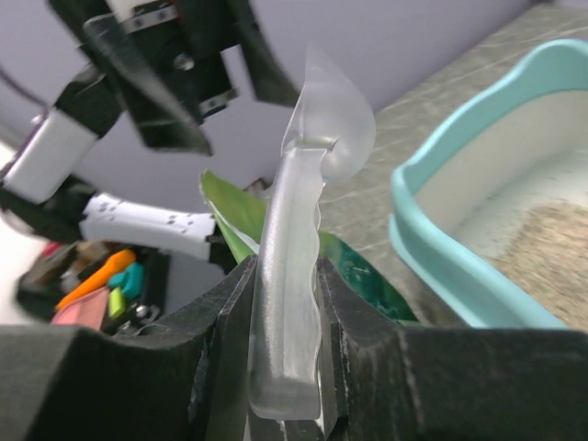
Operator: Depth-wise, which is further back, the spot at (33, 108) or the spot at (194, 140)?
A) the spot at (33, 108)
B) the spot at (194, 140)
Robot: A
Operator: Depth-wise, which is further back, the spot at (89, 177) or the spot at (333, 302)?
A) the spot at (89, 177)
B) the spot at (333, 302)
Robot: A
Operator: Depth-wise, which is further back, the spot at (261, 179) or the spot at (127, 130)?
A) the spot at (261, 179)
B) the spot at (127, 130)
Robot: A
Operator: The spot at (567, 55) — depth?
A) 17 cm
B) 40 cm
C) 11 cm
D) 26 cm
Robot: B
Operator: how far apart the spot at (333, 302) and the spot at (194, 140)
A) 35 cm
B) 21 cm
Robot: B
